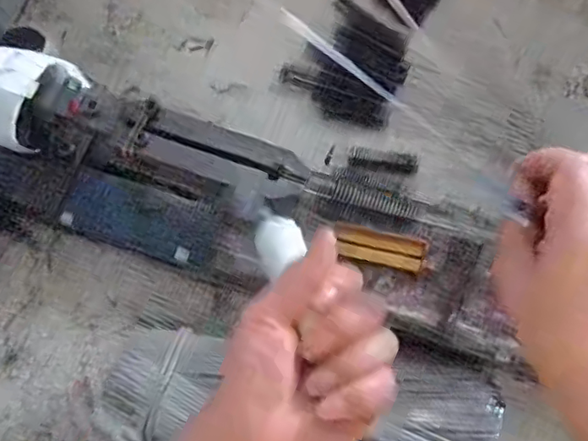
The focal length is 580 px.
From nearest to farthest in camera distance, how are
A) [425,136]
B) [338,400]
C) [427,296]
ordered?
[338,400]
[427,296]
[425,136]

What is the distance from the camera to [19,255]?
0.476 meters

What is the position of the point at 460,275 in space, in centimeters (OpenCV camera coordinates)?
(12.6, 4.2, 44.0)

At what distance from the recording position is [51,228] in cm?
47.8

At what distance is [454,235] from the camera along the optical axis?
1.490 ft

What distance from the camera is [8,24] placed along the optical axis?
0.525m

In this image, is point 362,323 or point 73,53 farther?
point 73,53

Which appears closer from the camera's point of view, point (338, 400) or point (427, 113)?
point (338, 400)

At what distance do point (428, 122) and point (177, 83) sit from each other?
233 mm

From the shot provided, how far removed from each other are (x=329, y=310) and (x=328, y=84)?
28.9 cm

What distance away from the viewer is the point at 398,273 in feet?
1.451

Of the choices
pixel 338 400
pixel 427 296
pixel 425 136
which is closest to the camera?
pixel 338 400

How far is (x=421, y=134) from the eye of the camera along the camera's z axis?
0.523 metres

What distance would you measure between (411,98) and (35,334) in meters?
0.380

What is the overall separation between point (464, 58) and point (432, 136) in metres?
0.088

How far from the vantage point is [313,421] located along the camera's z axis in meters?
0.285

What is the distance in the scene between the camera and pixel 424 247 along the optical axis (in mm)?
442

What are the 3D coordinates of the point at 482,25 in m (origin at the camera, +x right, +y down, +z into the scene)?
(0.181, -0.187, 0.558)

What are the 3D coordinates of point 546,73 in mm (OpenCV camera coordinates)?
(239, -140, 551)

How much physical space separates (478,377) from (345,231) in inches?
5.85

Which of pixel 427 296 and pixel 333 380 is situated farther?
pixel 427 296

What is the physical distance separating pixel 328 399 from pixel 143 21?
421 millimetres

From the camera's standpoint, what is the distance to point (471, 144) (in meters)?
0.525
